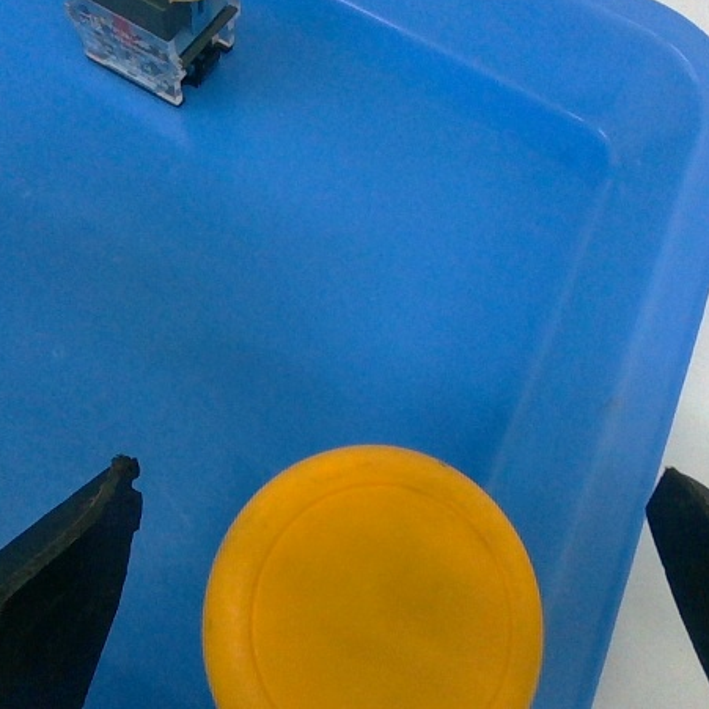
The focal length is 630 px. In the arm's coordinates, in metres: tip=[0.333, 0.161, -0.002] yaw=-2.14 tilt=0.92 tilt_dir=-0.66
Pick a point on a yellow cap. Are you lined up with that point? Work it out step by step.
Yellow cap: at (374, 584)
Going straight down, the gripper lands at: (392, 492)
Error right in the picture: about -0.007 m
Error up in the picture: about -0.015 m
Picture right, in the arm's axes = (cos(yaw), sin(yaw)) = (cos(-2.14), sin(-2.14)) = (-0.539, -0.842)
Picture up, in the arm's axes = (-sin(yaw), cos(yaw)) = (0.842, -0.539)
Move = error right * picture right + error up * picture up = -0.007 * (-0.539, -0.842) + (-0.015) * (0.842, -0.539) = (-0.009, 0.014) m
Goal = tip + move = (0.333, 0.161) + (-0.009, 0.014) = (0.324, 0.175) m
Distance to move = sqrt((-0.009)^2 + 0.014^2) = 0.017 m
Lined up (within 0.02 m)? 0.017 < 0.02, so yes
